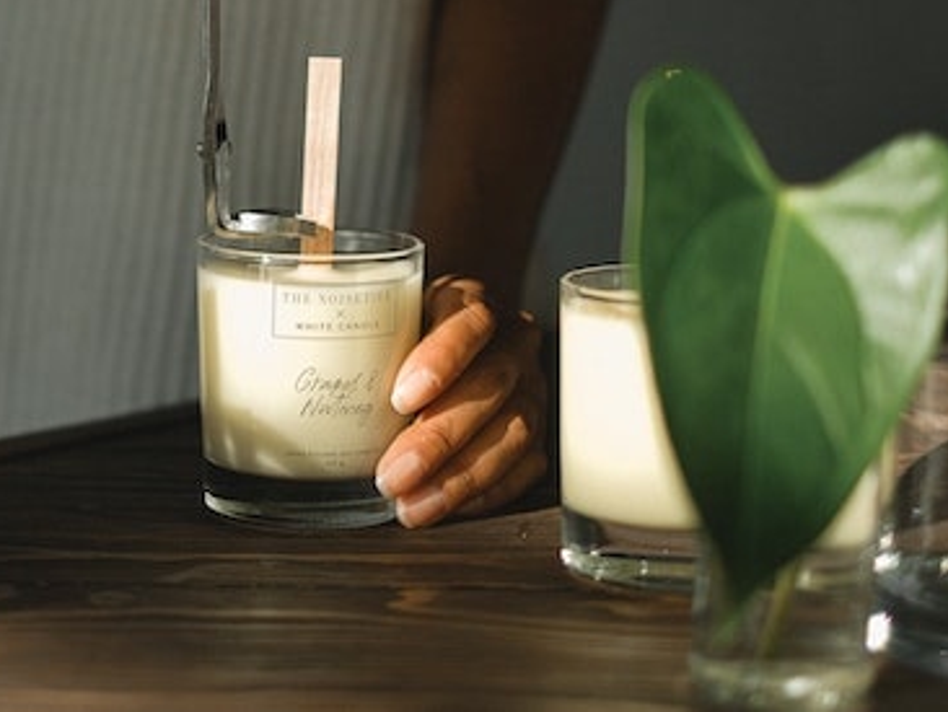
The camera sees the green leaf at x=780, y=311 at a depth of 87.6 centimetres.
Relative to the camera, the white pillar candle in glass at x=617, y=444 sits at a depth of 102.3 centimetres.
Between the spot at x=128, y=324 and the spot at x=477, y=472, the one more in the foreground is the spot at x=477, y=472.
Relative to the camera, the spot at x=915, y=547 sits at a depth of 97.1 centimetres.
